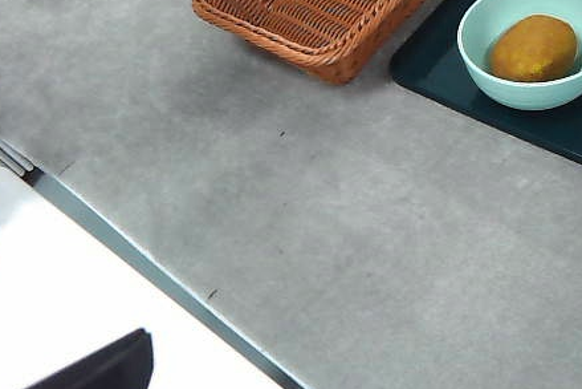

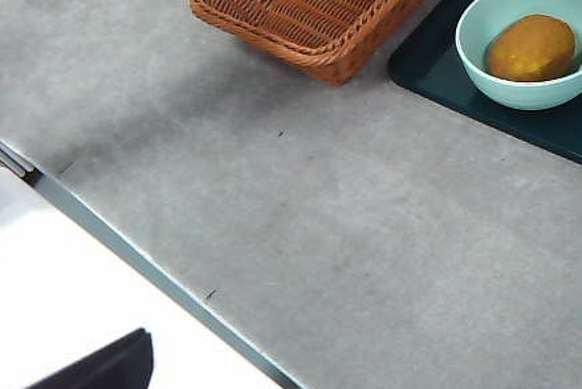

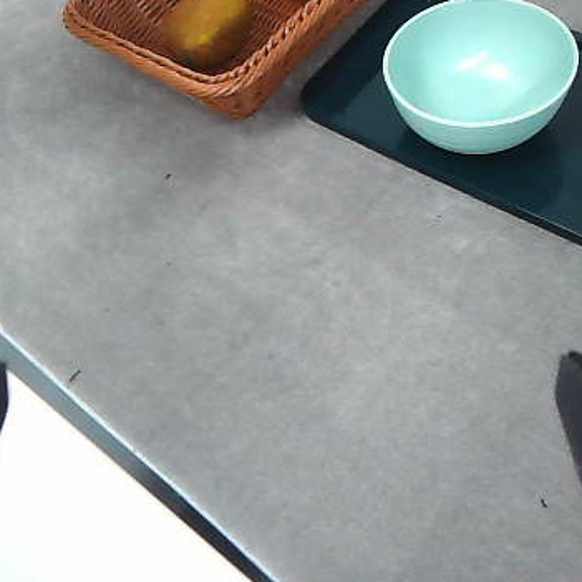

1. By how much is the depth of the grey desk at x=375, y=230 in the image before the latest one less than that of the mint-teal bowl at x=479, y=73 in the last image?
0.075 m
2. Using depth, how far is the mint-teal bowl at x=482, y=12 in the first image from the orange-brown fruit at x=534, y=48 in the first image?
roughly 0.061 m
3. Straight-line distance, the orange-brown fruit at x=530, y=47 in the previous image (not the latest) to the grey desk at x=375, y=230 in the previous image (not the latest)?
roughly 0.183 m
